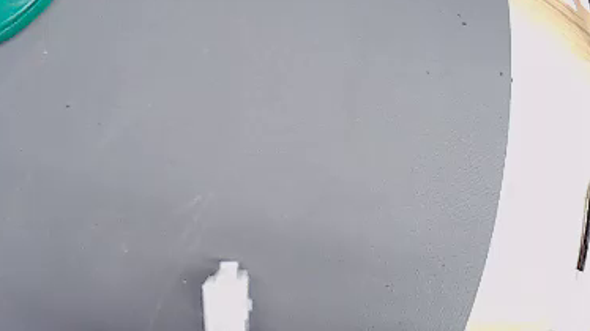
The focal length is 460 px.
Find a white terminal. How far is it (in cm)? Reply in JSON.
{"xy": [227, 304], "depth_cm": 11.8}
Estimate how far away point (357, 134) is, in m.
0.14
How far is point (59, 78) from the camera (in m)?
0.14
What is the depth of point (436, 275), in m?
0.14
